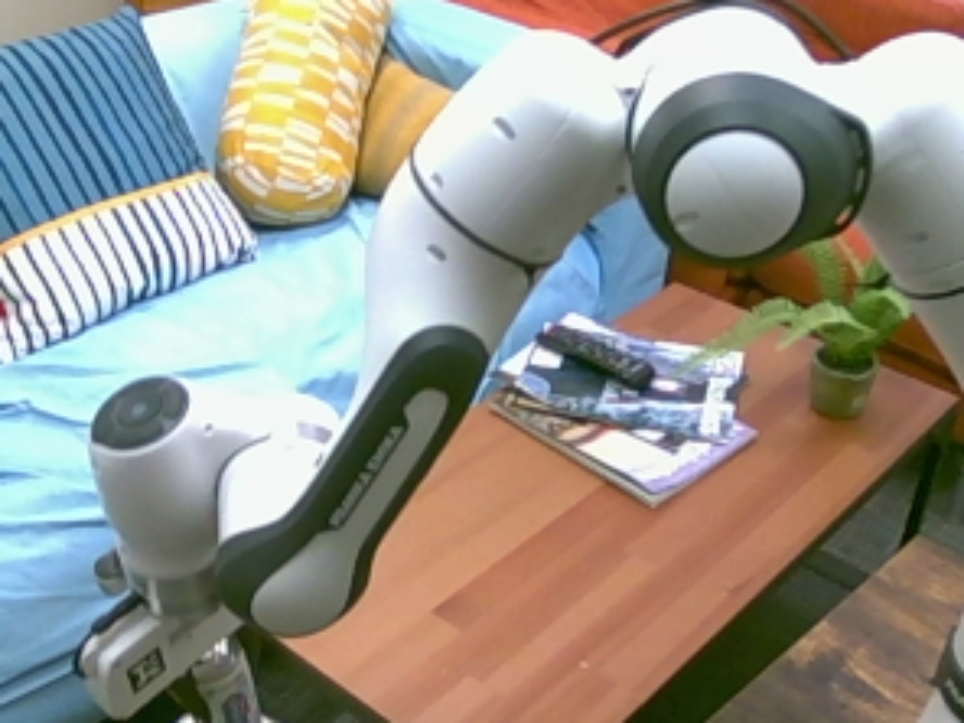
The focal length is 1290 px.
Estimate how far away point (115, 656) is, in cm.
94.5
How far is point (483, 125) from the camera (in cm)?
73.3
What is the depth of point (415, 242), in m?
0.768
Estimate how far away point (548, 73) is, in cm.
71.7
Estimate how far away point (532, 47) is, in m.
0.728
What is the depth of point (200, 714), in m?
1.076
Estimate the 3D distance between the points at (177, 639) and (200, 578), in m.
0.085
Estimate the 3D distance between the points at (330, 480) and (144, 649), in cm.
26.3
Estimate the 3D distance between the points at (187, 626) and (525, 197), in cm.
45.7
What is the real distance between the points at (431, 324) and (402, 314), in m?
0.019
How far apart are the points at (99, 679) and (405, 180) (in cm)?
44.1
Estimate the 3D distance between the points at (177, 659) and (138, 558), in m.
0.122
